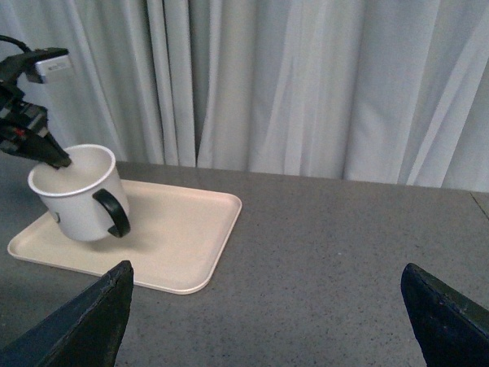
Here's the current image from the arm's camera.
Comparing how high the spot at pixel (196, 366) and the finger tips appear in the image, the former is lower.
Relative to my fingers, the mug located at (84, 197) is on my left.
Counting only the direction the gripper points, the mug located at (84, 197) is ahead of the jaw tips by 25.0 cm.
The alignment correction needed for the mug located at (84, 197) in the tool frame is 19.2 cm to the left and 11.7 cm down.
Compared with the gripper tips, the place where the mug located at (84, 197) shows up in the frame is higher.
